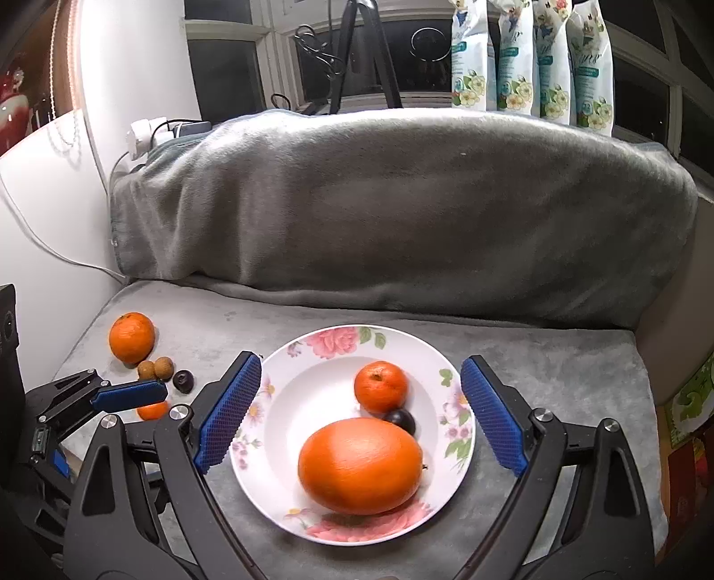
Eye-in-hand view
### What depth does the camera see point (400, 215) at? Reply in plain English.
The camera sees point (400, 215) at a depth of 22.6 cm.

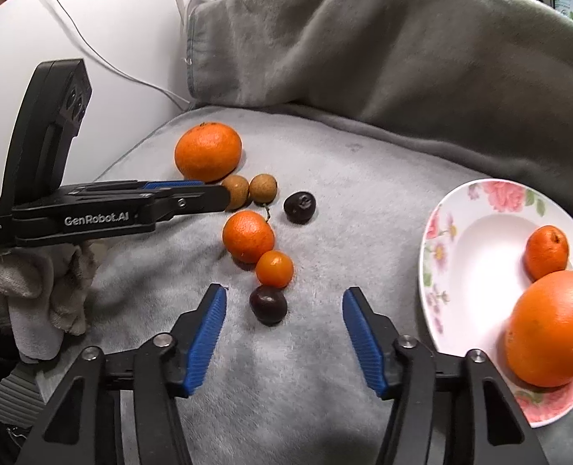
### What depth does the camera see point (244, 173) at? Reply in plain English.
The camera sees point (244, 173) at a depth of 25.9 cm.

